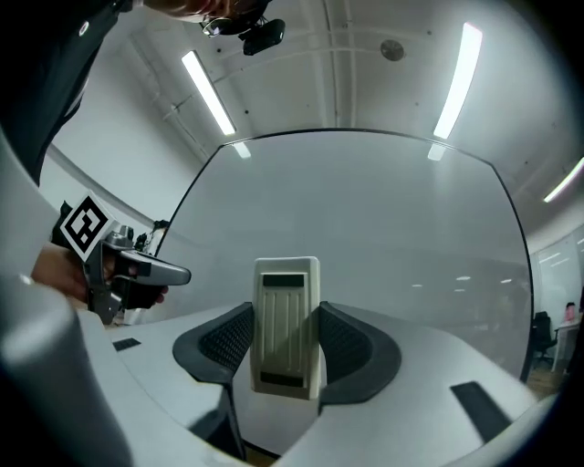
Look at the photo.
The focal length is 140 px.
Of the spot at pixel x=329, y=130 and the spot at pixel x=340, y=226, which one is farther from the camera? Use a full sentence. Between the spot at pixel x=340, y=226 and the spot at pixel x=329, y=130, the one lying at greater depth is the spot at pixel x=329, y=130.
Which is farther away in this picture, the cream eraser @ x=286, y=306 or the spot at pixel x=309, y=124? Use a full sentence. Of the pair the cream eraser @ x=286, y=306 and the spot at pixel x=309, y=124, the one farther out is the spot at pixel x=309, y=124.
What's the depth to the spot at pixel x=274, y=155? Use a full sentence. The z-distance from the camera to the spot at pixel x=274, y=155 is 42.1 cm.
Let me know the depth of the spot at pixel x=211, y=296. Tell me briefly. The depth of the spot at pixel x=211, y=296 is 26.3 cm.
